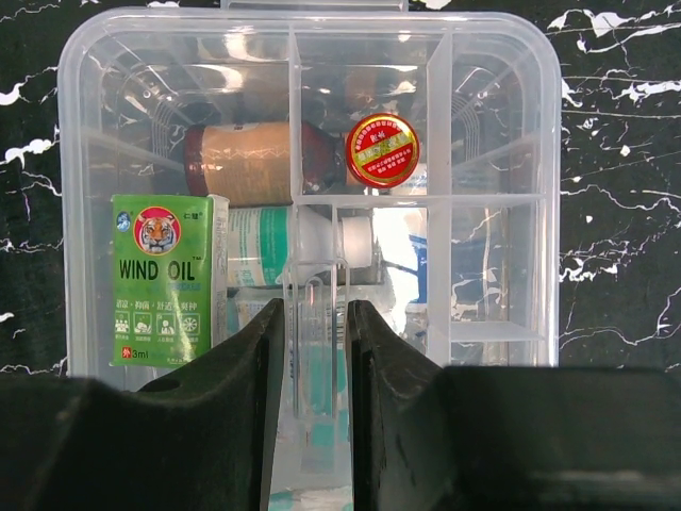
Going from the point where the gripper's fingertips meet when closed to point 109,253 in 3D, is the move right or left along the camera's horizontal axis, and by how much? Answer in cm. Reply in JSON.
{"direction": "left", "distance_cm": 7.2}

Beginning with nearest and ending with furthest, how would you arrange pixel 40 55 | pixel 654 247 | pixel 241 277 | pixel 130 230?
pixel 130 230 → pixel 241 277 → pixel 40 55 → pixel 654 247

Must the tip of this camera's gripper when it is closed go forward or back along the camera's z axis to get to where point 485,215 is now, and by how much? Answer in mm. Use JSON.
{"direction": "forward", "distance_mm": 106}

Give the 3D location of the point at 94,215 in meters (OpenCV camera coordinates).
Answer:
(-0.080, -0.014, 0.135)

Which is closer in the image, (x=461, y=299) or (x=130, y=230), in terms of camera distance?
(x=130, y=230)

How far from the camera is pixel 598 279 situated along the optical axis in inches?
10.61

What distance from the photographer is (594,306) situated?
27.1 cm

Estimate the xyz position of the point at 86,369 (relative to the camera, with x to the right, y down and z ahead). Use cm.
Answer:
(-8.1, 3.5, 13.2)

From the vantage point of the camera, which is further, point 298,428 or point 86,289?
point 298,428

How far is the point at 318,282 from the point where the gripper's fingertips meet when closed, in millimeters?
9

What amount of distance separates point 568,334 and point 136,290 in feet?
0.85

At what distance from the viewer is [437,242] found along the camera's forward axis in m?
0.14

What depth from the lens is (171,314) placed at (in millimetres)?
130

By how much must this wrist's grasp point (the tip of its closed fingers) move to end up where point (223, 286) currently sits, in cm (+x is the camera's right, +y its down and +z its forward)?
(-3.1, -0.8, -1.1)

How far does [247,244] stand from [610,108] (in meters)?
0.24

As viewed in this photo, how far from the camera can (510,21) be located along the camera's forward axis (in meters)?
0.13

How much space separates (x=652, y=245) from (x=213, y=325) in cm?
28.1

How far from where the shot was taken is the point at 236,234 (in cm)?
21.5

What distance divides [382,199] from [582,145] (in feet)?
0.61

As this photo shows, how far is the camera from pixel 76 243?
0.13 meters

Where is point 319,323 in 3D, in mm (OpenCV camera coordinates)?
(-8, 23, 150)

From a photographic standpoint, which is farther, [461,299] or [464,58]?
[461,299]

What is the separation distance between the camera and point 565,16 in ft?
0.84

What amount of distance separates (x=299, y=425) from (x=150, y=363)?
2.25 inches

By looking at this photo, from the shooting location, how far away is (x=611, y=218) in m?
0.27

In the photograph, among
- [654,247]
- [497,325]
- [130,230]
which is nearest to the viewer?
[130,230]

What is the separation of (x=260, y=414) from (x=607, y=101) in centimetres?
28.6
